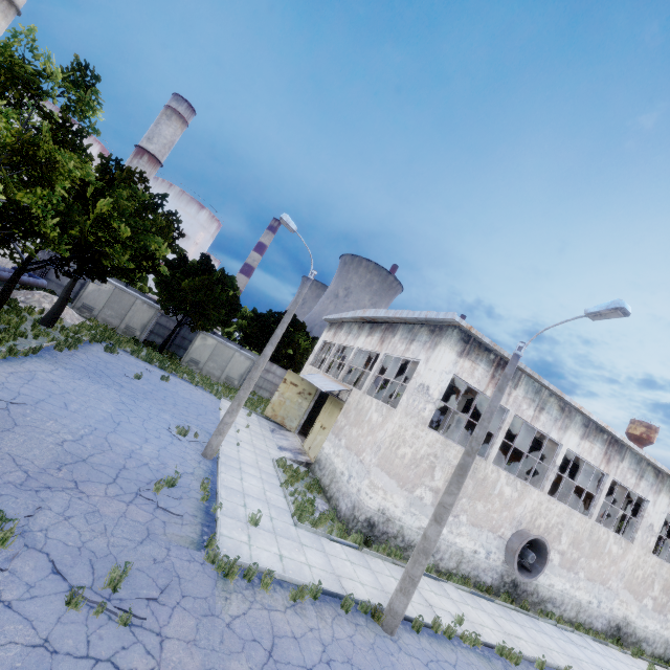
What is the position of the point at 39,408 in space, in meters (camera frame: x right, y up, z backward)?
(-9.21, -2.30, -10.44)

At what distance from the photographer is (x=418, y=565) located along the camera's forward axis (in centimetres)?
922

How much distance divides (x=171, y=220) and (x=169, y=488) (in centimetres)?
1734

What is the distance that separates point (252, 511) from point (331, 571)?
10.4 ft

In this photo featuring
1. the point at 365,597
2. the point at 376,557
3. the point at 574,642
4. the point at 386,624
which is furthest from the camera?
the point at 574,642

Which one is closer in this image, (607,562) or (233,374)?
(607,562)

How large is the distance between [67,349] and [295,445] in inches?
544

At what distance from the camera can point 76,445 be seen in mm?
9648

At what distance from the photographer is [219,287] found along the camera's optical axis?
1094 inches

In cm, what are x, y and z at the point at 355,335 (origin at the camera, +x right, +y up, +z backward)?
(149, -4, -2448)

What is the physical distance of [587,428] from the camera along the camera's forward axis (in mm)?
17578

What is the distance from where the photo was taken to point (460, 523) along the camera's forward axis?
15.2 meters

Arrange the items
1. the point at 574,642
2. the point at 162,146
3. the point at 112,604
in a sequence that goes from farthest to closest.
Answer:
the point at 162,146, the point at 574,642, the point at 112,604

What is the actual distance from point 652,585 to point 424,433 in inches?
759

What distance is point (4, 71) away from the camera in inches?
373

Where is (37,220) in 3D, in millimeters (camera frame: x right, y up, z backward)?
(-10099, 3887, -11359)

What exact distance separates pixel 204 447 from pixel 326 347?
1853cm

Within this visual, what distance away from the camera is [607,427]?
1742 cm

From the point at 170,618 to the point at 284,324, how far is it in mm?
9985

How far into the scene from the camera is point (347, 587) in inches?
392

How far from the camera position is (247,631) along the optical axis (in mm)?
6699

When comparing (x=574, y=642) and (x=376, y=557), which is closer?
(x=376, y=557)
